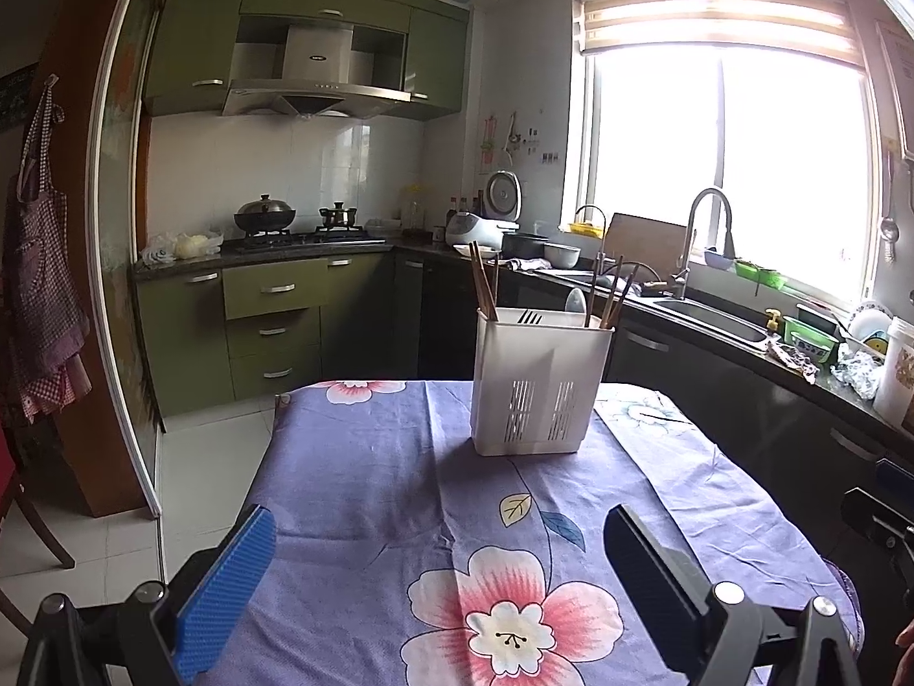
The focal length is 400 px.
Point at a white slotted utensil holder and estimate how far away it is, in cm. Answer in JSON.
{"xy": [540, 383], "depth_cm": 41.4}
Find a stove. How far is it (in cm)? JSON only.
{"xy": [287, 234], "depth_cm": 179.4}
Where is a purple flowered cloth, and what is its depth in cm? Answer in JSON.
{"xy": [378, 493], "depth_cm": 38.4}
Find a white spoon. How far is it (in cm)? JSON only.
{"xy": [576, 299], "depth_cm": 43.9}
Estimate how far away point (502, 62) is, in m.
1.645
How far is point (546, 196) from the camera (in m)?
1.740
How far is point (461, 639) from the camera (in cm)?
24.4
